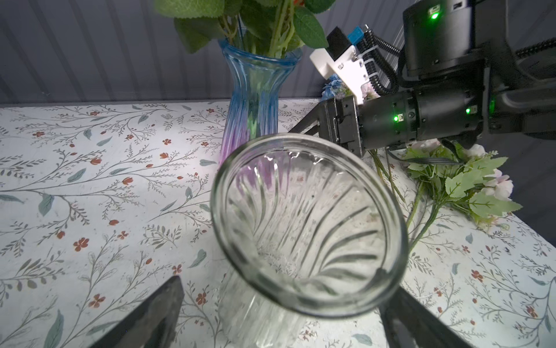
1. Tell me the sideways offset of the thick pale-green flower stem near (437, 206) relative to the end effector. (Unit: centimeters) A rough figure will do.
right 33
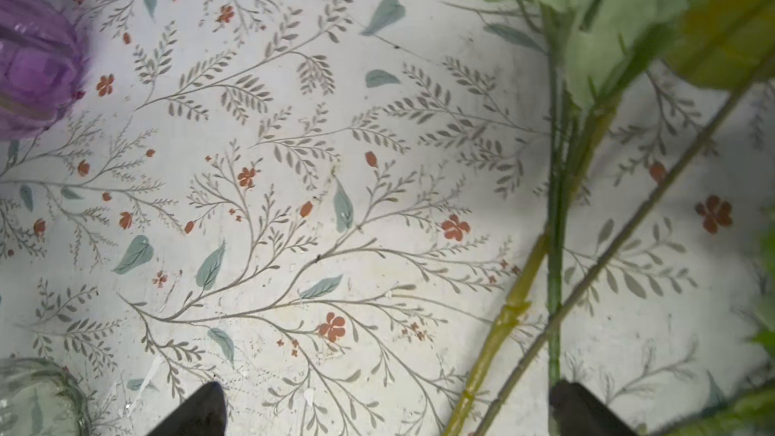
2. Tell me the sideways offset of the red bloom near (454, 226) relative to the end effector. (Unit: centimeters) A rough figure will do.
right 4
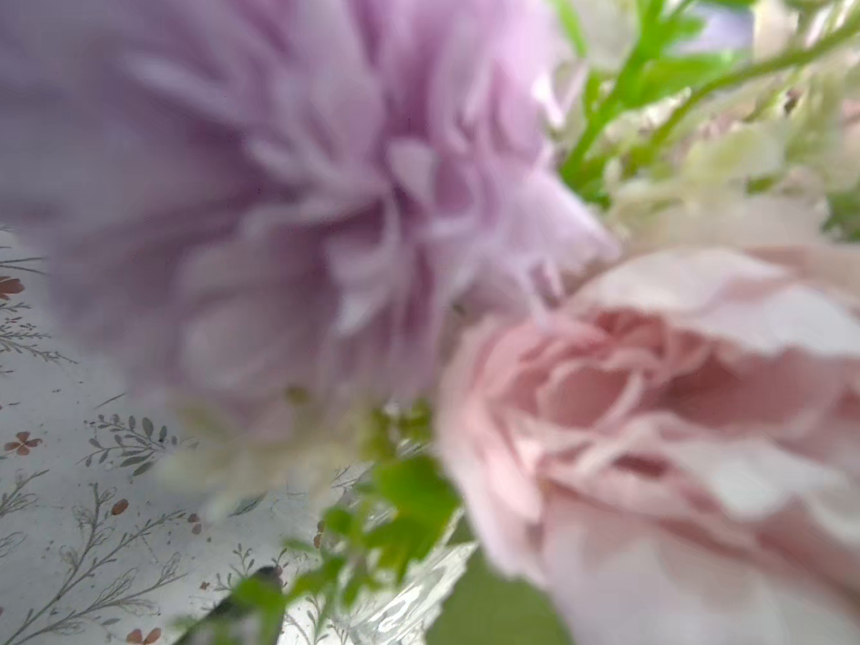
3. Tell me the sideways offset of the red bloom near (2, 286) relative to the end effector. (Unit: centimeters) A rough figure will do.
left 29
